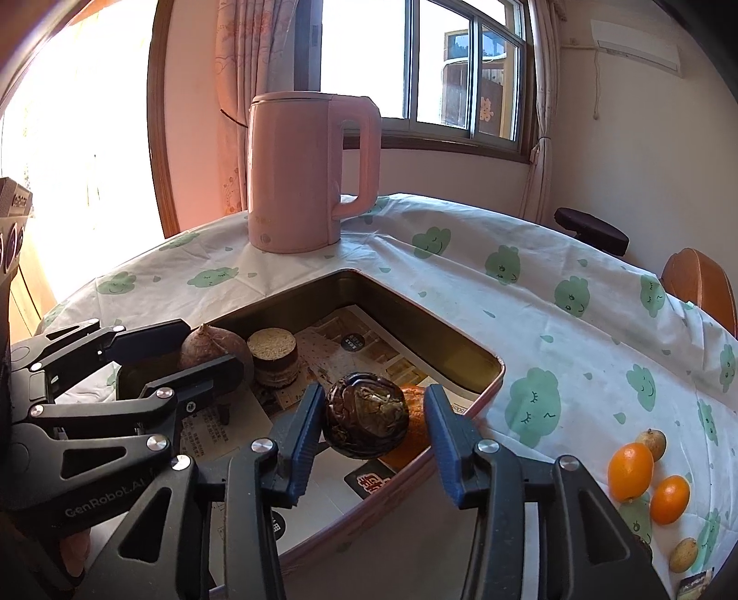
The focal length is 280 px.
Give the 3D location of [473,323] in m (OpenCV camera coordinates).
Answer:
(0.089, 0.005, 0.239)

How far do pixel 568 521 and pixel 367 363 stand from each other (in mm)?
172

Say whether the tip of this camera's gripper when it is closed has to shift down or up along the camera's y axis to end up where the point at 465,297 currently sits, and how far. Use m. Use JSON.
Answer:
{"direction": "up", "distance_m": 0.056}

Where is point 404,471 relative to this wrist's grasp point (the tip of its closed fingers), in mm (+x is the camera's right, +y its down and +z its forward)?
(11, 22, -33)

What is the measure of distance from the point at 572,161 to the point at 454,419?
252.8 cm

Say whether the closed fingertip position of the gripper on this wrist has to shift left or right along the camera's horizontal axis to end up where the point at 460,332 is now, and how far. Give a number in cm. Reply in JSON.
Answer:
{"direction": "right", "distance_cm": 5.2}

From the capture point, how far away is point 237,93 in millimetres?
602

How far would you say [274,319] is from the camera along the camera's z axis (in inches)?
8.00

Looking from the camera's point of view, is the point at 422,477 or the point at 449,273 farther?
the point at 449,273

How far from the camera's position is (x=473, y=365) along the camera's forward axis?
0.17 metres

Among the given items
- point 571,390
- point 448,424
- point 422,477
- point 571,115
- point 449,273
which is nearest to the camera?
point 448,424

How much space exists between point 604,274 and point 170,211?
1173 millimetres

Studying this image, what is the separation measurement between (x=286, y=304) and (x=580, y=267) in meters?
0.32

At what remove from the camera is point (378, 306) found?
0.22m

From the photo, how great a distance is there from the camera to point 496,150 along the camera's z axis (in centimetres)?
147.2

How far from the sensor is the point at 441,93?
118.9 cm

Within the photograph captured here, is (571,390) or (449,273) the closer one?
(571,390)

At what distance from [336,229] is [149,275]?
26.9cm

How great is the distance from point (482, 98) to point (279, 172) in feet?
5.96

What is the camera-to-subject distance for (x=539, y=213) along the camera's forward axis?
6.038 feet

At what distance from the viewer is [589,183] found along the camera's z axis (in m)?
1.56

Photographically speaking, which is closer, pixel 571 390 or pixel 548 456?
pixel 548 456

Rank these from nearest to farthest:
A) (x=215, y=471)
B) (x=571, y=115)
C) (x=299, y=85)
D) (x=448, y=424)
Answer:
(x=215, y=471) < (x=448, y=424) < (x=299, y=85) < (x=571, y=115)

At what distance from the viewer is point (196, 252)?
1.103 feet

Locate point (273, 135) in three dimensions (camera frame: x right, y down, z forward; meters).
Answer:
(-0.119, -0.219, 0.274)

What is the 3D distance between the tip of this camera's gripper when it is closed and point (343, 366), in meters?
0.08

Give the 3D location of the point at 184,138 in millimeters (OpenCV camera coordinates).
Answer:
(-629, -603, 649)
